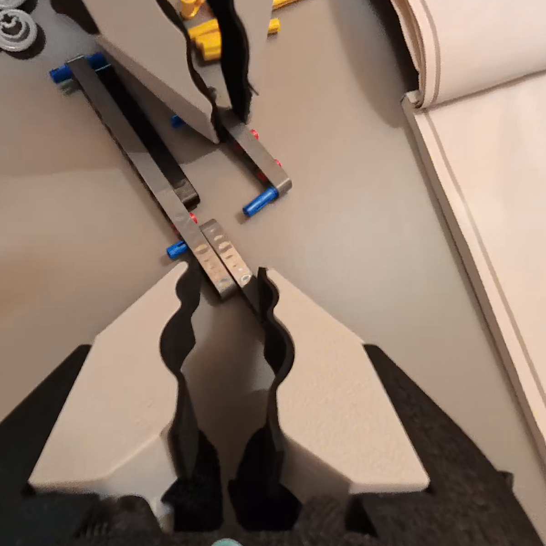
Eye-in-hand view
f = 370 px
Depth reading at point (356, 328)? Maybe 16.2 centimetres.
Point (464, 276) vs point (451, 515): is the first one farther from the camera? Answer yes or no. yes
Is point (2, 317) more distant from the camera than 30 centimetres? Answer yes or no. no
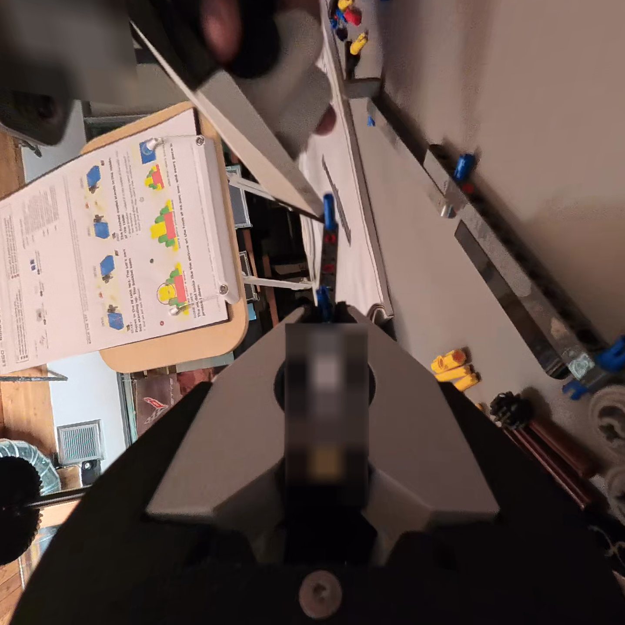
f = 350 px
Depth reading at point (619, 390)? Maybe 8.0 centimetres.
Point (452, 514) vs point (436, 419): is the first one farther from the camera? Answer yes or no. no
Is point (566, 265) more distant from the camera than 20 centimetres? Answer yes or no. no
